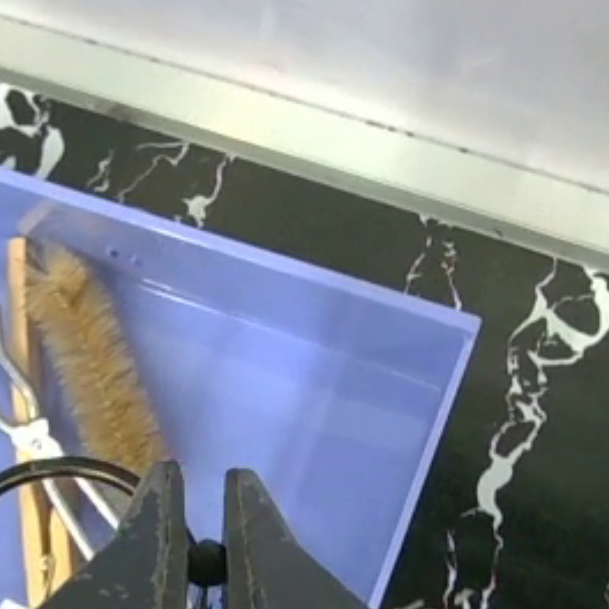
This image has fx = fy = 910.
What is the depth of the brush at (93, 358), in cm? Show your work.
True size ≈ 2.7 cm
Edge pixels: (55, 375), (128, 344)
Apparent size = √((128 - 55)² + (375 - 344)²) = 79 px
Distance = focal length × true size / apparent size = 910 × 2.7 / 79 = 31.1 cm
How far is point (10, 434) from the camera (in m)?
0.31
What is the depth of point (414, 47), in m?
0.27
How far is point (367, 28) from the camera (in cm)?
27.4
